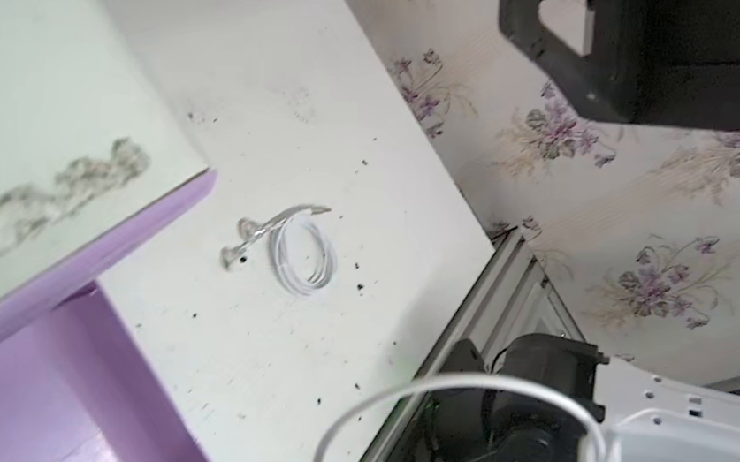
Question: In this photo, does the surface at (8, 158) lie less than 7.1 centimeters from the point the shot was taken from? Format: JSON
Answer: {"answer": false}

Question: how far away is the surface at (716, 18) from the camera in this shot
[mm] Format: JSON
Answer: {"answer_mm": 207}

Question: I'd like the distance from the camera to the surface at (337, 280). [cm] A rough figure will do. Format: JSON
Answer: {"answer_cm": 51}

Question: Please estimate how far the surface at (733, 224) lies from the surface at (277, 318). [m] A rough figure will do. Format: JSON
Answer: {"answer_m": 0.52}

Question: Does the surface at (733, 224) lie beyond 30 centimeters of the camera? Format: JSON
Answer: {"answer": true}

